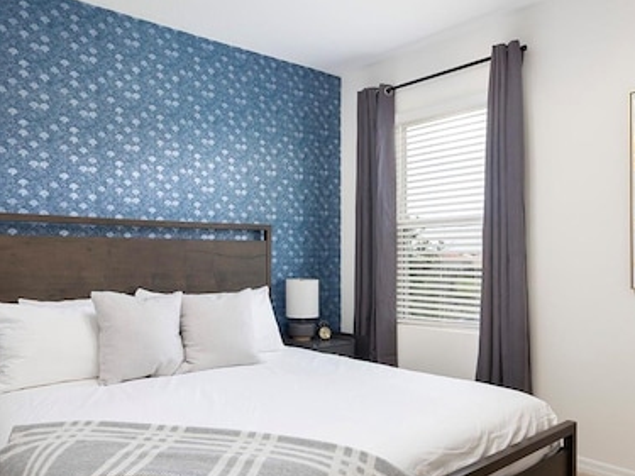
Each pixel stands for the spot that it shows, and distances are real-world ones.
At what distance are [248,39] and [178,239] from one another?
4.60 feet

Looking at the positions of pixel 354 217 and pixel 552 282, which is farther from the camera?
pixel 354 217

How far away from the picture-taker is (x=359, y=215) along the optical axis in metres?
4.17

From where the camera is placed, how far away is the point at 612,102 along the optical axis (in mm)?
3045

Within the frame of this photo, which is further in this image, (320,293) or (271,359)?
(320,293)

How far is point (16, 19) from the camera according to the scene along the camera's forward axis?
9.48ft

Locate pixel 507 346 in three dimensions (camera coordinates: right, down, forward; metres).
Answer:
(1.07, 0.62, 3.30)

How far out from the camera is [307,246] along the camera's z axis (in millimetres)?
4288

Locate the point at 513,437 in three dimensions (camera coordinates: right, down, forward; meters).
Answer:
(0.71, 0.73, 2.10)

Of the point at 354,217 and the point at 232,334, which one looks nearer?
the point at 232,334

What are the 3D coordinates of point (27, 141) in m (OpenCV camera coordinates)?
(-1.53, -0.51, 2.92)

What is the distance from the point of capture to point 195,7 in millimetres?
3238

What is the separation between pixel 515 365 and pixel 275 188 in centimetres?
195

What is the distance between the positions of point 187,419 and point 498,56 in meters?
2.65

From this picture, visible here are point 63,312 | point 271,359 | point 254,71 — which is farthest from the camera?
point 254,71

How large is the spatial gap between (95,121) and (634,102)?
9.30 feet

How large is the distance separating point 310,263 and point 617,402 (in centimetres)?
216

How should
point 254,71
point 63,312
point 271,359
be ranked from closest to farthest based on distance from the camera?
point 63,312, point 271,359, point 254,71

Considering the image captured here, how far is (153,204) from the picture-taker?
11.2 feet

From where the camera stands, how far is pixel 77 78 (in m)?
3.10

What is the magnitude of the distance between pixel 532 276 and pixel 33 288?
2.72m

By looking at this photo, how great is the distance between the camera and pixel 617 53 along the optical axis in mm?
3034

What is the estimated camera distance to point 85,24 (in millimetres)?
3145
